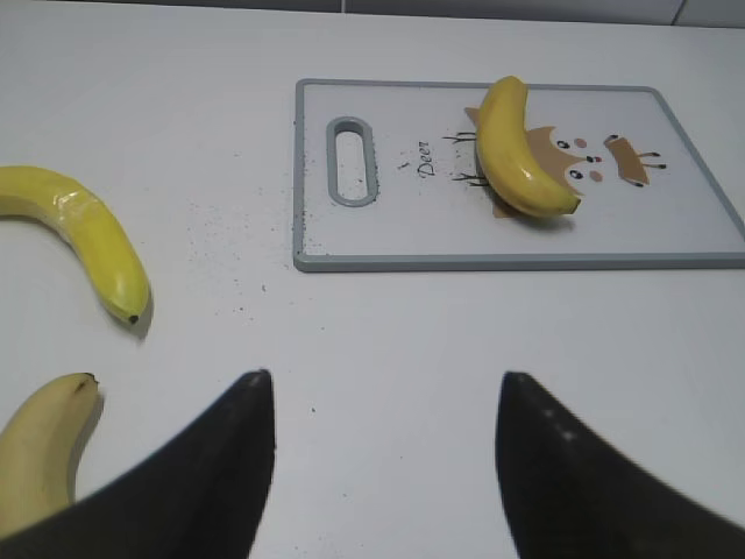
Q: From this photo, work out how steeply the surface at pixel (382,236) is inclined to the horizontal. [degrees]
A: 0°.
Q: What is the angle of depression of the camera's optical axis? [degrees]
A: 53°.
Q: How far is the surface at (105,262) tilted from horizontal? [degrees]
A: 3°.
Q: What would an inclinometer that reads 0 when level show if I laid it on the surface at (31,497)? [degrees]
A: 27°.
